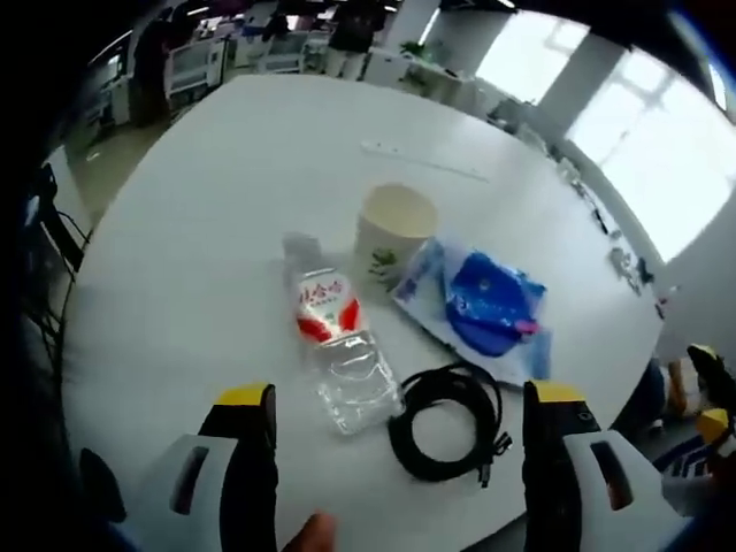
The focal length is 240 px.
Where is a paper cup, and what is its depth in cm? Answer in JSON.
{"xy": [397, 221], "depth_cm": 20.8}
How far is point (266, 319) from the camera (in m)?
0.194
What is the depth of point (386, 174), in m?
0.366
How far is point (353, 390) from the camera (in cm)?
15.9
